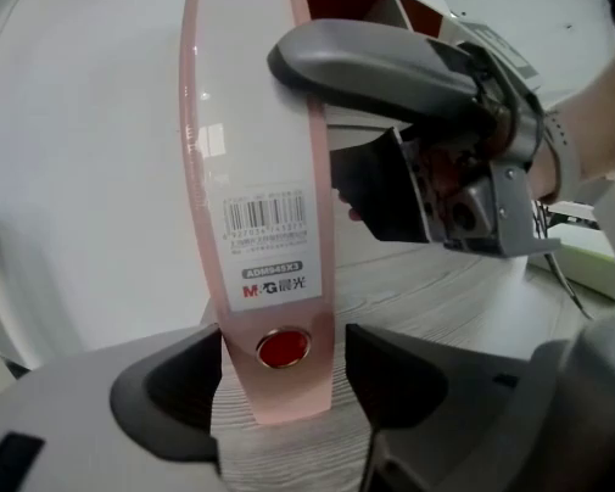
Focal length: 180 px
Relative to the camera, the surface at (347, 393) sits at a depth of 5 inches.
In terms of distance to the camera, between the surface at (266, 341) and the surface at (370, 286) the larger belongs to the surface at (370, 286).
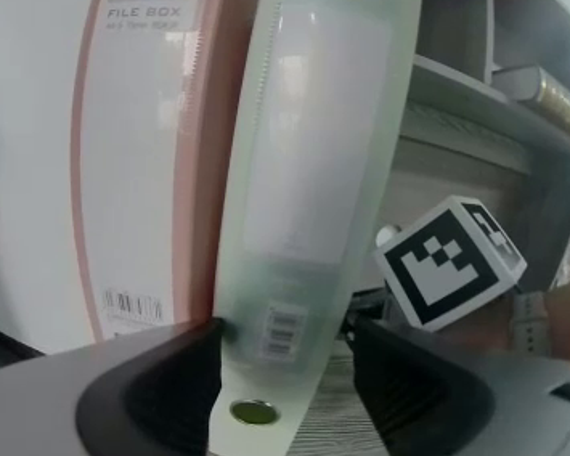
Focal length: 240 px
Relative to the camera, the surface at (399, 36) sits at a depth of 2 inches.
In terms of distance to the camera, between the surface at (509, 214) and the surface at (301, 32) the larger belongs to the surface at (509, 214).
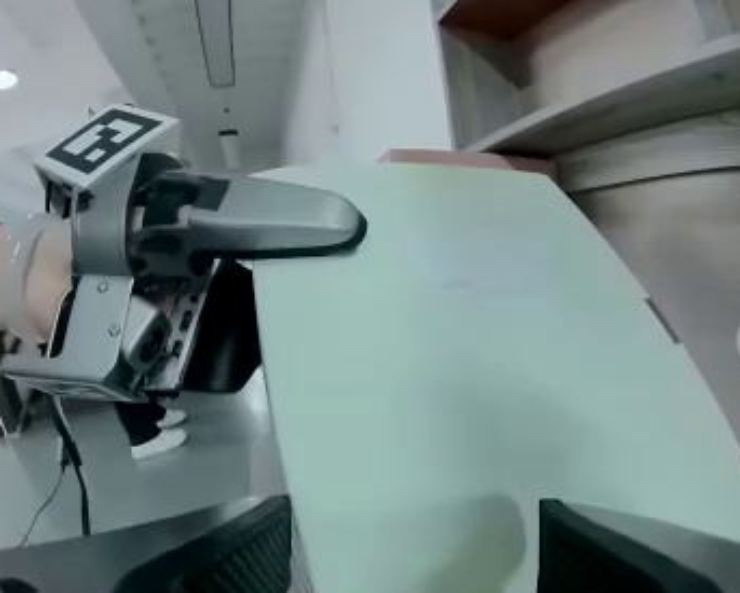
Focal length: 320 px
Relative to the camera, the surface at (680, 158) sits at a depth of 9 inches.
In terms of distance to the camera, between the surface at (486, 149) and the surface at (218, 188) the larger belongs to the surface at (486, 149).
